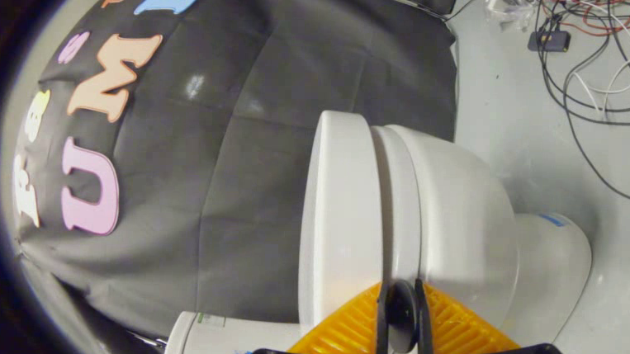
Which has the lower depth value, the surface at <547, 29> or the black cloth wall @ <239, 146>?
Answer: Going with the surface at <547, 29>.
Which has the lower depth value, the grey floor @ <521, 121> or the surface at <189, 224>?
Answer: the grey floor @ <521, 121>
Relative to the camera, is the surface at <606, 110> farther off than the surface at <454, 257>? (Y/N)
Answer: Y
